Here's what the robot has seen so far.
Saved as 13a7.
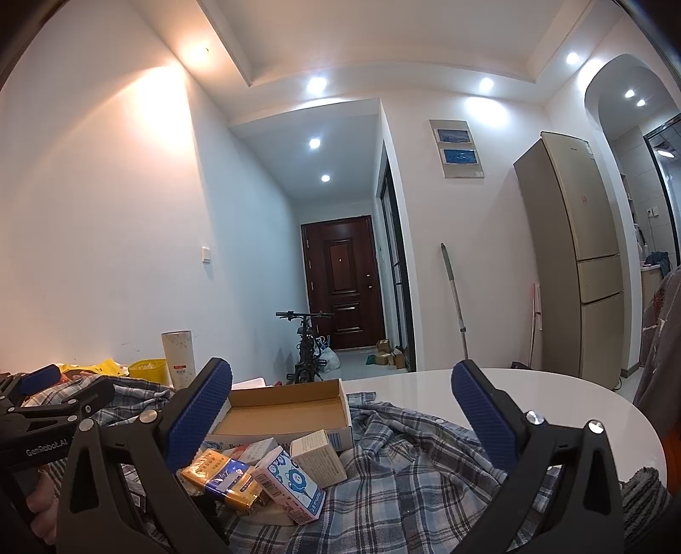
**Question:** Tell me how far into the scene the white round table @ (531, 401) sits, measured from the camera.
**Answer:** 31.8 centimeters

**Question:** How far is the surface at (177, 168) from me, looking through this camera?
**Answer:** 113.3 centimeters

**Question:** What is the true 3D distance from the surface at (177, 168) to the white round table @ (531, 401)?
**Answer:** 168.1 centimeters

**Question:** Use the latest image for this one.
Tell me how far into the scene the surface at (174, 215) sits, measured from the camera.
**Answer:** 113.8 centimeters

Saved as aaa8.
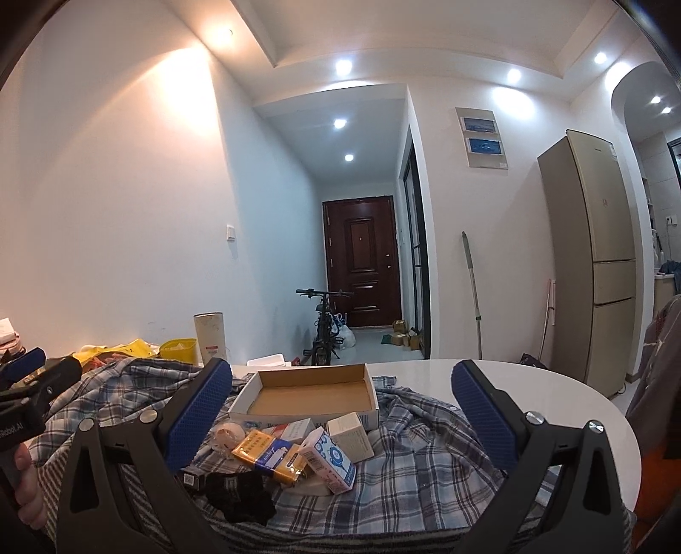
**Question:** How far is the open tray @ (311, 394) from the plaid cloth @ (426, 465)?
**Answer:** 28.6 centimeters

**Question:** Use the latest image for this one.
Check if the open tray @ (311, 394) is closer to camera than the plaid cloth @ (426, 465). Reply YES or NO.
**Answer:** NO

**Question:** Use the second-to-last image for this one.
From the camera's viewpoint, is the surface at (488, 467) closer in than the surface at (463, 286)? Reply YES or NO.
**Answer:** YES

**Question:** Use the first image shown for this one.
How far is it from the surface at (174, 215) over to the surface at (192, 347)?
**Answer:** 91.4 centimeters

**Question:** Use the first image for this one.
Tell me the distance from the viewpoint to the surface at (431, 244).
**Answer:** 156.2 centimeters

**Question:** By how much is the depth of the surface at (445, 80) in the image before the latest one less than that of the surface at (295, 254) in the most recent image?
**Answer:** 137.0 centimeters

